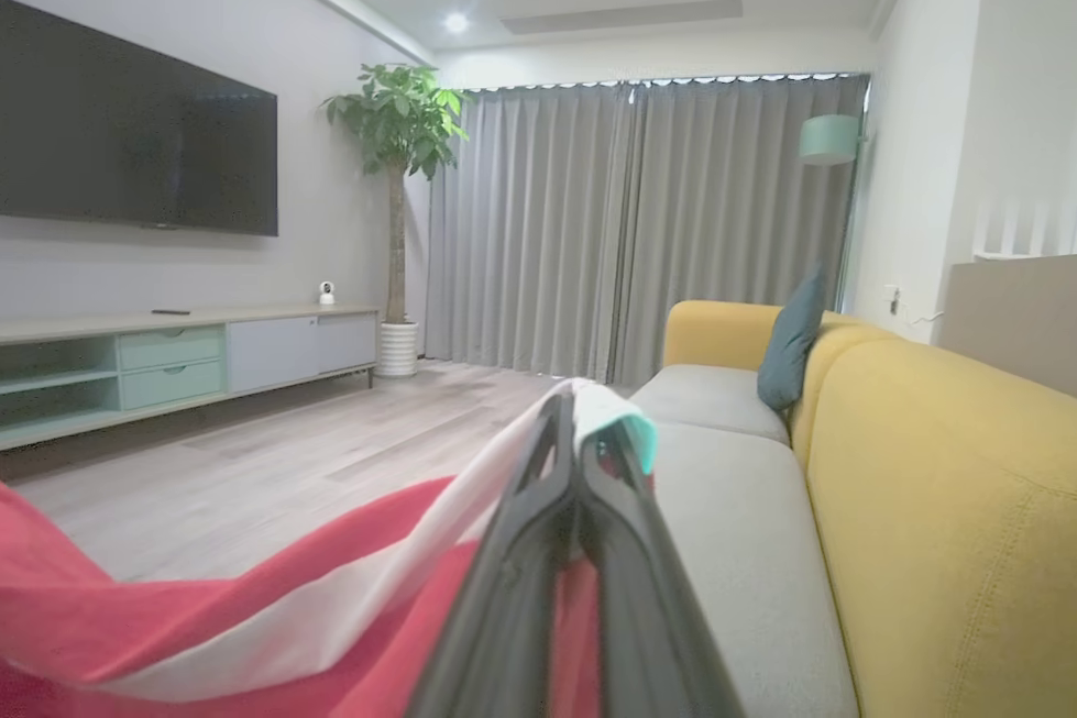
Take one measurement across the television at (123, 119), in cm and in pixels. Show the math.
Real size ≈ 73.3 cm
Opposite edges: (115, 225), (129, 42)
Size in the image = √((129 − 115)² + (225 − 42)²) = 184 px
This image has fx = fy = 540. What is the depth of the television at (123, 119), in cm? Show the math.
Depth = focal length × real size / size in the image = 540 × 73.3 / 184 = 215.1 cm
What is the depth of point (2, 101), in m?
1.725
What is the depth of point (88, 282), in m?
2.110
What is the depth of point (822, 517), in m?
1.115
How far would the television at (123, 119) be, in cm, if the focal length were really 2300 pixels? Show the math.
Depth = focal length × real size / size in the image = 2300 × 73.3 / 184 = 916.2 cm
